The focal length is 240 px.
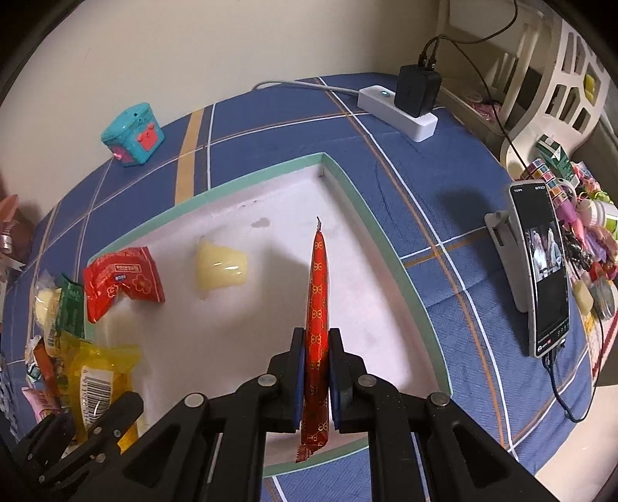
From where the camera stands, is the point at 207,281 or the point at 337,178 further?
the point at 337,178

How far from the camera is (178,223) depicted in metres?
0.208

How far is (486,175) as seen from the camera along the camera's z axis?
231 millimetres

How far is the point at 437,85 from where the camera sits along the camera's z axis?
0.190 m

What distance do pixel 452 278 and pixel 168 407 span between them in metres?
0.273

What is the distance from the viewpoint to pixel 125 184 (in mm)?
264

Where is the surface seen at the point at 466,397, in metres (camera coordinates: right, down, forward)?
(0.124, 0.102, 0.142)

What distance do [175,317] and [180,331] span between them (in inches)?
0.52

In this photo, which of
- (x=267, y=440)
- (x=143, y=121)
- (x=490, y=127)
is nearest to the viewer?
(x=267, y=440)

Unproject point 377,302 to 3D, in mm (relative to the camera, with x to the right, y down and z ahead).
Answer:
(50, 24, 178)

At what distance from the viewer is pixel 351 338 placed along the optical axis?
169 millimetres

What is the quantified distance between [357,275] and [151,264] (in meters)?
0.197

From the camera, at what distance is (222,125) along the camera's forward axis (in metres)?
0.287

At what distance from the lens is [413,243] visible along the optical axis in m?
0.197

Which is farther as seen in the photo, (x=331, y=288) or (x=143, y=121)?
(x=143, y=121)

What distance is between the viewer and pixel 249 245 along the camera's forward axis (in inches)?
8.04

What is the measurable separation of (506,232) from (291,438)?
279 millimetres

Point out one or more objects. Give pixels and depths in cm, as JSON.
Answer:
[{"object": "flat red patterned packet", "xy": [319, 294], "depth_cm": 11.5}]
